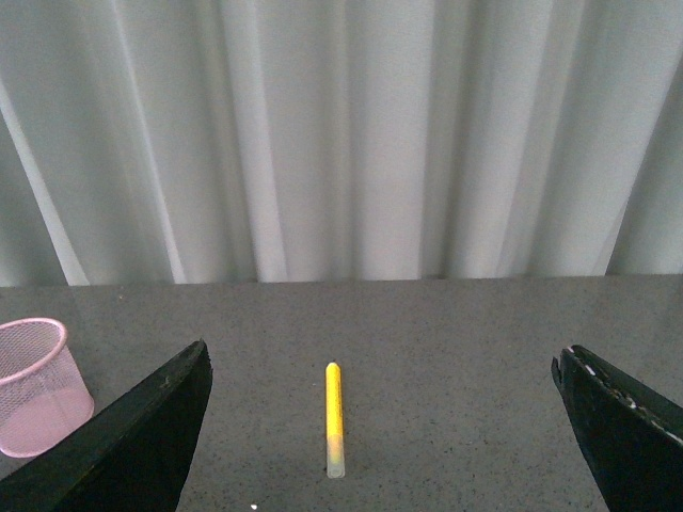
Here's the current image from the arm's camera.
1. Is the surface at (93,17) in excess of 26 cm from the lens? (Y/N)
Y.
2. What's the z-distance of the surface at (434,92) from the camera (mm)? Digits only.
530
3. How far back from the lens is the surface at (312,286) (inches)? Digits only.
25.1
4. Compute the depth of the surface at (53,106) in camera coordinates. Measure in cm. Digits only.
51.9
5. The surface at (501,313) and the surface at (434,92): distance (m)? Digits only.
0.303
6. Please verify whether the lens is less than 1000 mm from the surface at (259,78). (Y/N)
Y.
